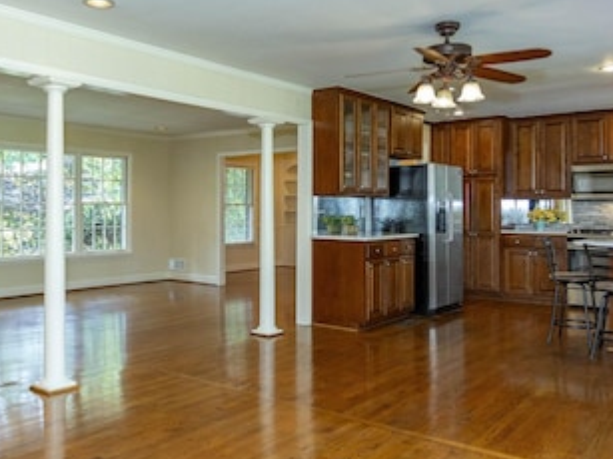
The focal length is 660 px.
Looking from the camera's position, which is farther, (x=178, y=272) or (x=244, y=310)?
(x=178, y=272)

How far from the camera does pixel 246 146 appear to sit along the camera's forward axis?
10.1 metres

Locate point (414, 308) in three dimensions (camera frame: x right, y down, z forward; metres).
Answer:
(1.19, 0.90, 7.76)

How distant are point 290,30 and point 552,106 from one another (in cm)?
469

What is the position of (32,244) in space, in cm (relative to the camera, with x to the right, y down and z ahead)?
(-383, 21, 889)

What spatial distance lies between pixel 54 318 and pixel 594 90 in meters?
5.85

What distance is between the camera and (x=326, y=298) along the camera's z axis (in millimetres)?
6900

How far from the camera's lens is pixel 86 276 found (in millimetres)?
9530

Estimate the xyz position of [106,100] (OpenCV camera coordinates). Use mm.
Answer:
(-2214, -1419, 7110)

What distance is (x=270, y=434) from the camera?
362 cm

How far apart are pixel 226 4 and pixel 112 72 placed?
3.74 feet

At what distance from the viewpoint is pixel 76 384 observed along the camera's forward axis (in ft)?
14.7

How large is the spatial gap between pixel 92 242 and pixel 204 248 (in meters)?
1.78

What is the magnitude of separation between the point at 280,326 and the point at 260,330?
548 mm

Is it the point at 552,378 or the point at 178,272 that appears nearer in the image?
the point at 552,378

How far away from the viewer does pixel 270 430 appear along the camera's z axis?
3.69 meters

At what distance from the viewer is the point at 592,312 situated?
238 inches

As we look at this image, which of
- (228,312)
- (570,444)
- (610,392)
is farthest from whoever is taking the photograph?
(228,312)

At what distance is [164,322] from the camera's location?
23.2 feet

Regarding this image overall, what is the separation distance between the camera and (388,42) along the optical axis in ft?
16.5

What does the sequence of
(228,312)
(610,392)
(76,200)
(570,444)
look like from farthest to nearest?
1. (76,200)
2. (228,312)
3. (610,392)
4. (570,444)

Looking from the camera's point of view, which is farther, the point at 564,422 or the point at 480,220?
the point at 480,220

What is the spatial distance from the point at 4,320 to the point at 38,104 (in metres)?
2.58
